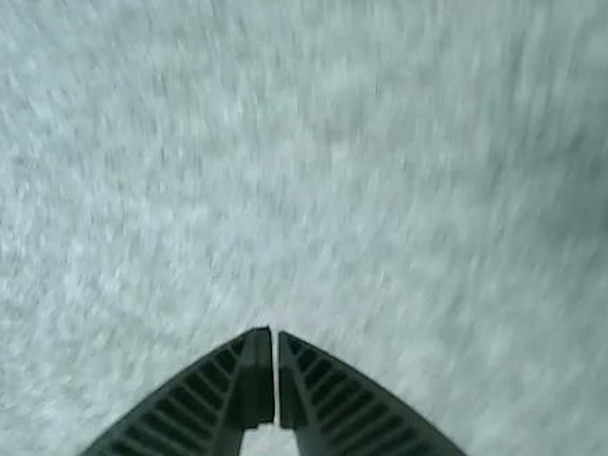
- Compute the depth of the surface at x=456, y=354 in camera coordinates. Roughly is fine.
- 24 cm
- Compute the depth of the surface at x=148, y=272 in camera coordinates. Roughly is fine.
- 28 cm
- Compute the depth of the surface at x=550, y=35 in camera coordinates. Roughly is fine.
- 22 cm
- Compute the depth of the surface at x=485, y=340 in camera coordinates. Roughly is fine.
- 23 cm
